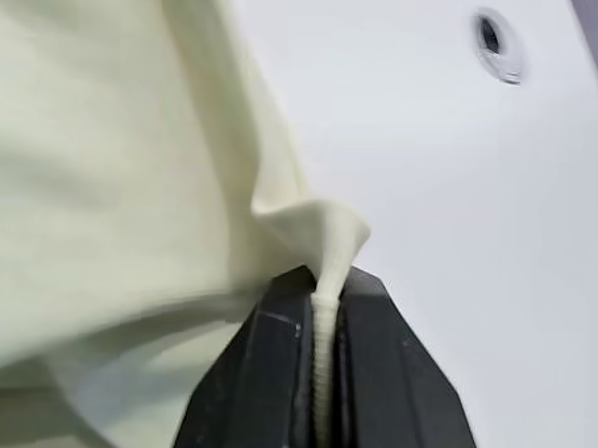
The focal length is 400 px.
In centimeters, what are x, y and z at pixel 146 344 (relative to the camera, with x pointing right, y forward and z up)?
(-3.7, 9.9, -2.9)

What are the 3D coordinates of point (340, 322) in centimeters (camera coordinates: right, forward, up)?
(0.7, 6.9, -1.7)

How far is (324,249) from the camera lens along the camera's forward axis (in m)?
0.08

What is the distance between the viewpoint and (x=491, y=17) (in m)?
0.29

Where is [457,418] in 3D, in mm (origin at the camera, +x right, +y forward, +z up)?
(24, 56, -29)

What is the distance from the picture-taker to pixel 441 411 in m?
0.06

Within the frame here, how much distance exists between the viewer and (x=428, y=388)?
0.195 ft

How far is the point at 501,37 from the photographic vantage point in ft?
0.96

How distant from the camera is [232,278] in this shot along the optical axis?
100 mm

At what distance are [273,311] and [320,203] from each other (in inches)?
0.98

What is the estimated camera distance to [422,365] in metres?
0.06

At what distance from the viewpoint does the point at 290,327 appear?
66mm

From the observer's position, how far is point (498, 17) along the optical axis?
29.9 cm
